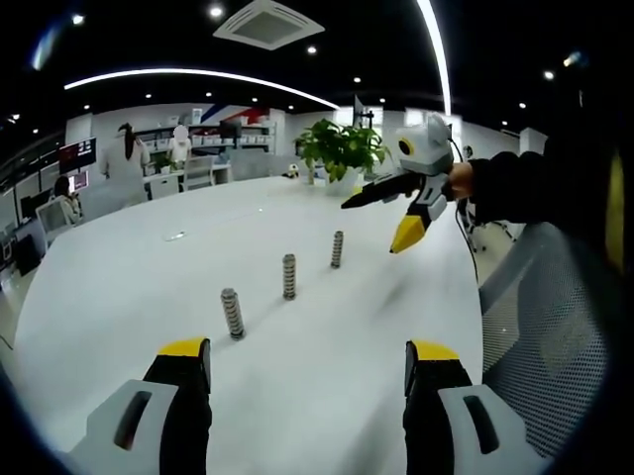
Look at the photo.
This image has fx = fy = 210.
In camera coordinates, pixel (346, 340) has a depth of 19.8 centimetres.
Depth comparison of pixel (414, 96) and pixel (185, 183): the farther is pixel (414, 96).
The camera sees pixel (209, 226) at a depth of 47.9 centimetres.
The direct distance between pixel (154, 352) and pixel (185, 183) works out to 292.8 centimetres.
The distance between the lens and pixel (343, 184) is 84.6 centimetres.
In the comparison between pixel (154, 352) and pixel (180, 118), the closer to the camera is pixel (154, 352).
